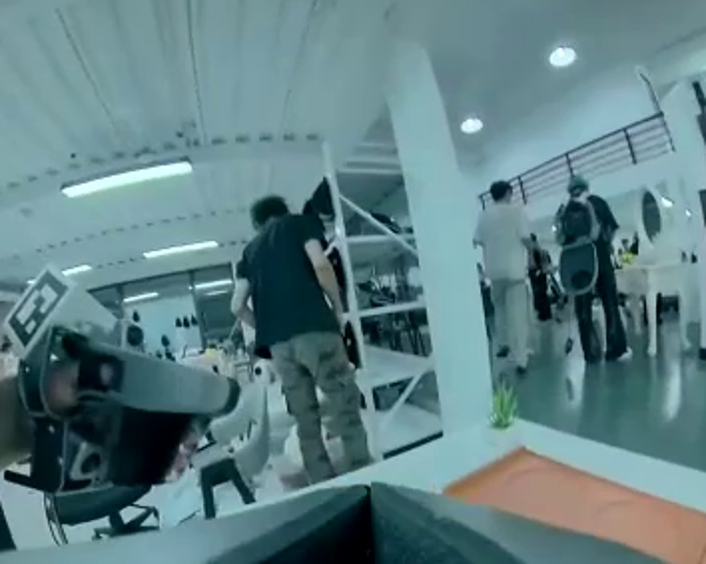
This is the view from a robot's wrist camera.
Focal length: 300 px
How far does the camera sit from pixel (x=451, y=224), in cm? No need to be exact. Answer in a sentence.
Pixel (x=451, y=224) lies at roughly 165 centimeters from the camera.
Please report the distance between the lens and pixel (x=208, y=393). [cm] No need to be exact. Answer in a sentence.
Pixel (x=208, y=393) sits 16 centimeters from the camera.
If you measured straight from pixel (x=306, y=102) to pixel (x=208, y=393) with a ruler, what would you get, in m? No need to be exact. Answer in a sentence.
Measured point to point, pixel (x=306, y=102) and pixel (x=208, y=393) are 2.93 meters apart.
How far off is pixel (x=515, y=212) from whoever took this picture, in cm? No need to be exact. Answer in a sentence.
From the lens, pixel (x=515, y=212) is about 247 centimeters away.
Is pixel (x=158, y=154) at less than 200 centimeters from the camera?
no
